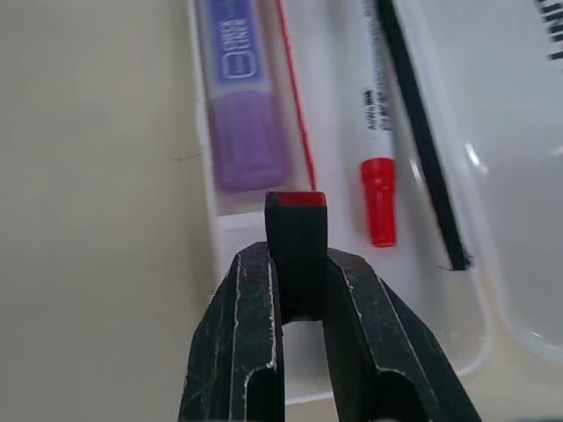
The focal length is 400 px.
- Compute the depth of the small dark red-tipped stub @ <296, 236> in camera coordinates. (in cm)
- 8.7 cm
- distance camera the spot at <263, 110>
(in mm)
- 151 mm
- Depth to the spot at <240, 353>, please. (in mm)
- 60 mm
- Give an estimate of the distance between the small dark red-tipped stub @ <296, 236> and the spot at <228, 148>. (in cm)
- 6.9 cm
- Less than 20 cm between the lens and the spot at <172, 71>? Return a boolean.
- true
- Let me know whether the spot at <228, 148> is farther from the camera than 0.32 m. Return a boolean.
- false
